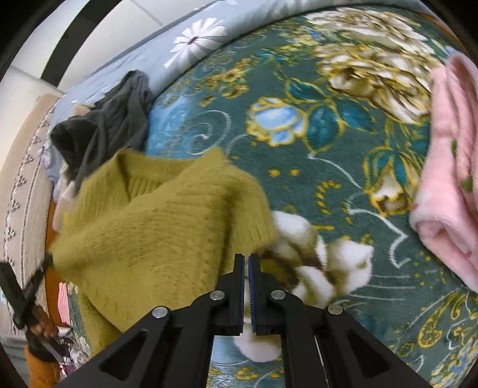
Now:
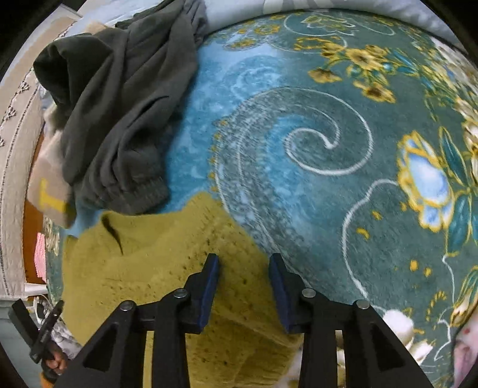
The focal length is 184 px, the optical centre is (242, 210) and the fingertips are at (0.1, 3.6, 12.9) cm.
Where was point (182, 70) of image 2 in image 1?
[138, 130]
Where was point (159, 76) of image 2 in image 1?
[128, 137]
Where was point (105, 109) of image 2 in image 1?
[100, 161]
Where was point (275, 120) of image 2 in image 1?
[182, 139]
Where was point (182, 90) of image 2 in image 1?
[140, 141]
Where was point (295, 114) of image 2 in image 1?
[191, 131]
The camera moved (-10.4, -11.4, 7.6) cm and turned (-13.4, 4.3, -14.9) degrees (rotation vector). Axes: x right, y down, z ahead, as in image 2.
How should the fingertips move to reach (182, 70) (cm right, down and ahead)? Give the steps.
Match in image 1: (138, 130)
Lens distortion: too large to triangulate
Depth by eye ≈ 17.4 cm
Right of the camera ≈ -7.7 cm
Down from the camera ≈ -17.8 cm
From the fingertips = (right, down, depth) - fingertips = (-7.7, -17.8, 17.4) - (0.1, 3.6, 12.9) = (-7.8, -21.4, 4.5) cm
Would the fingertips close on that exact spot? no
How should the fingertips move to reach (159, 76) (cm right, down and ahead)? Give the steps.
Match in image 1: (128, 137)
Lens distortion: too large to triangulate
Depth by eye ≈ 17.4 cm
Right of the camera ≈ -10.9 cm
Down from the camera ≈ -17.4 cm
From the fingertips = (right, down, depth) - fingertips = (-10.9, -17.4, 17.4) - (0.1, 3.6, 12.9) = (-11.0, -21.0, 4.5) cm
Would the fingertips close on that exact spot? no
